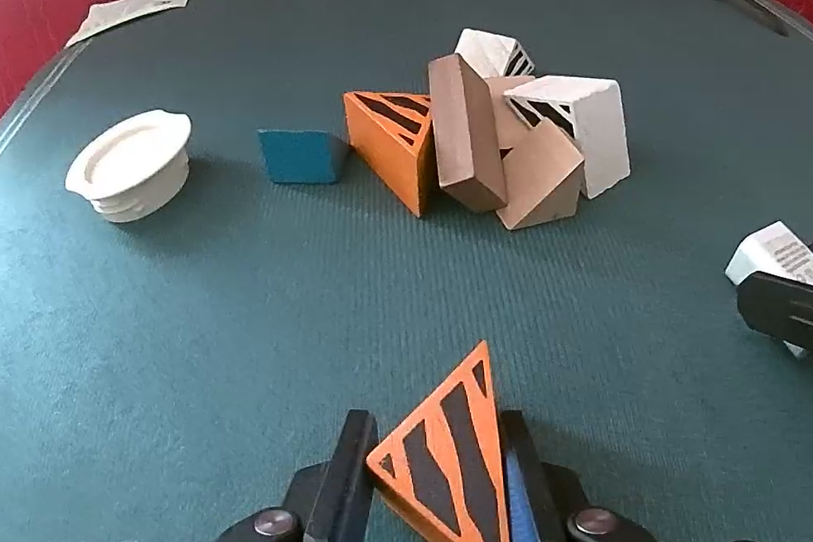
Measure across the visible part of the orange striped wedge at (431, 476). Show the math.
Real size ≈ 2.5 cm
Edge pixels: (379, 482), (504, 469)
Apparent size = √((504 - 379)² + (482 - 469)²) = 126 px
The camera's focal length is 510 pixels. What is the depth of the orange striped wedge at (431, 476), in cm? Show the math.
Depth = focal length · real size / apparent size = 510 · 2.5 / 126 = 10.1 cm
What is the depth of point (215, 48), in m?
0.309
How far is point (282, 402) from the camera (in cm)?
14.1
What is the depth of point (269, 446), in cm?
13.2
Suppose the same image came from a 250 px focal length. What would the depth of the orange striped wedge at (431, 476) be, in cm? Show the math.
Depth = focal length · real size / apparent size = 250 · 2.5 / 126 = 5.0 cm
